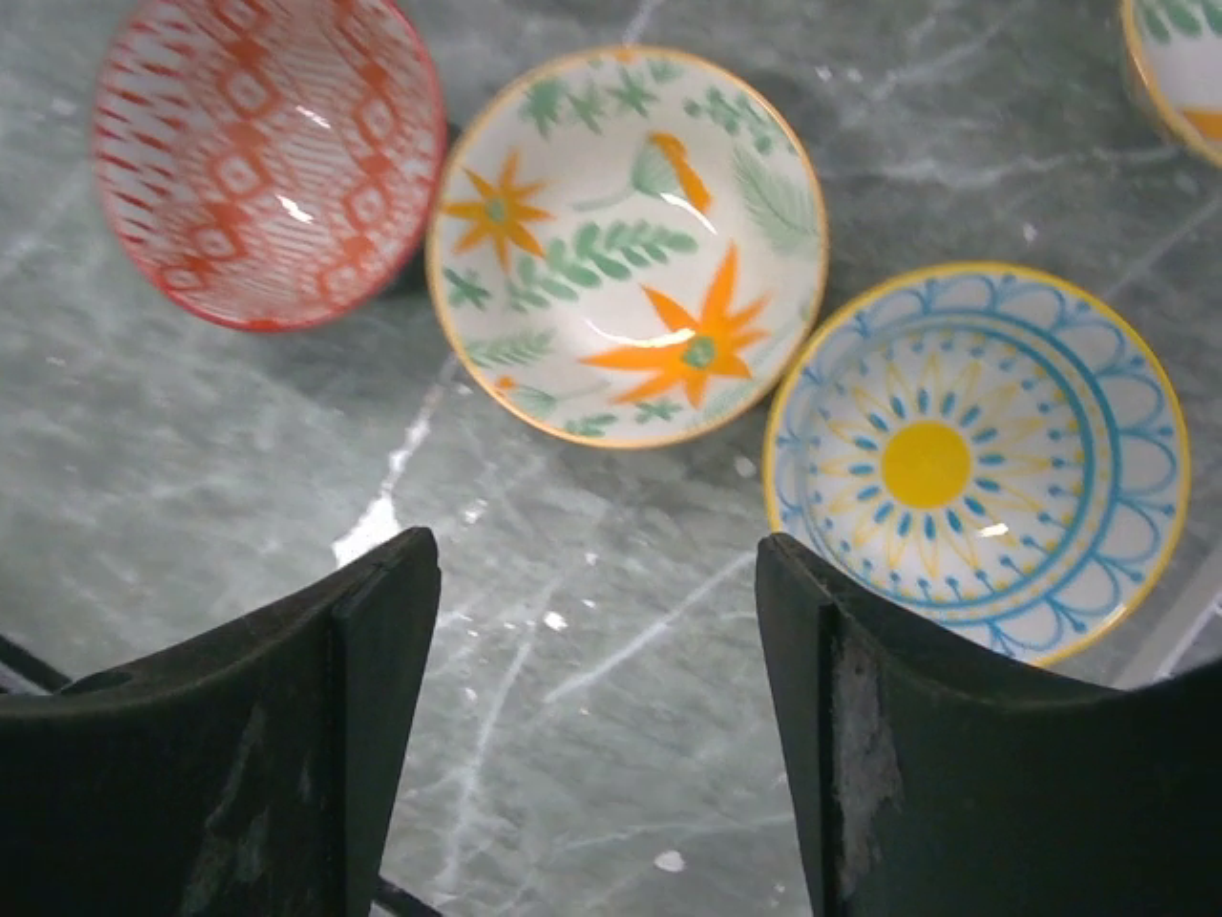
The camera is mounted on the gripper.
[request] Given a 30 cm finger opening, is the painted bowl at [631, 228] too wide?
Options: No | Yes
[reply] No
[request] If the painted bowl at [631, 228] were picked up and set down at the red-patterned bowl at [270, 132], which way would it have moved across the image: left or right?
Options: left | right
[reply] left
